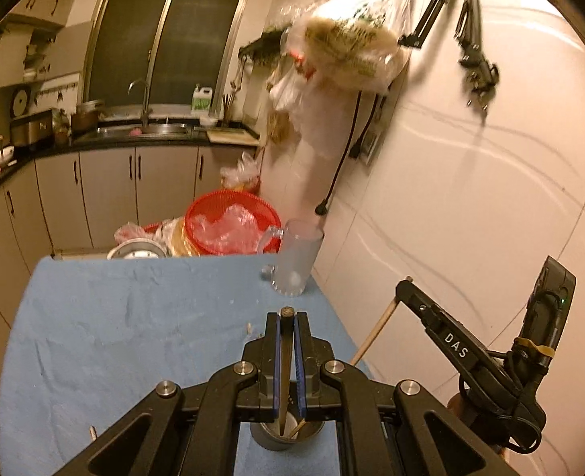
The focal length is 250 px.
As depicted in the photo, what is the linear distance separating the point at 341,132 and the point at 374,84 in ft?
0.601

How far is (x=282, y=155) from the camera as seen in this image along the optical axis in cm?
104.5

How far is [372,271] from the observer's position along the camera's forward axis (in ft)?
1.862

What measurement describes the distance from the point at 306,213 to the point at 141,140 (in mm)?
998

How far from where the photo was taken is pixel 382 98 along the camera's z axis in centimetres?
50.1

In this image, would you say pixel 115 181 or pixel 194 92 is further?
pixel 194 92

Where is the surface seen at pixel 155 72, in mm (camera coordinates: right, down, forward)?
(-987, -1261, 1317)

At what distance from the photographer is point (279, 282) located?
20.61 inches

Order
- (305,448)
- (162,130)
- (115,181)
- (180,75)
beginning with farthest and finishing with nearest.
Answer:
(180,75) → (162,130) → (115,181) → (305,448)

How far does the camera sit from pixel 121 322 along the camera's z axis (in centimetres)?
33.9

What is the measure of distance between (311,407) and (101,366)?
392 mm

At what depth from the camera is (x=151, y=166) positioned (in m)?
1.179

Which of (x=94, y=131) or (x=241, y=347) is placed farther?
(x=94, y=131)

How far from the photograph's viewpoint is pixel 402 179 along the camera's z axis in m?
0.480

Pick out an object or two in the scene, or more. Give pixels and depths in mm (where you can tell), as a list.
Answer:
- metal cup (283, 441): 204 mm
- red basket (231, 226): 752 mm
- chopstick (285, 366)
- frosted glass mug (297, 262)

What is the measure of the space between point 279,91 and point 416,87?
21.86 inches

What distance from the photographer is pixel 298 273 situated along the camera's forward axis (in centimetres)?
50.6

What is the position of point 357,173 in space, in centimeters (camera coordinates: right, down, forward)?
(17.1, -17.0, 61.3)
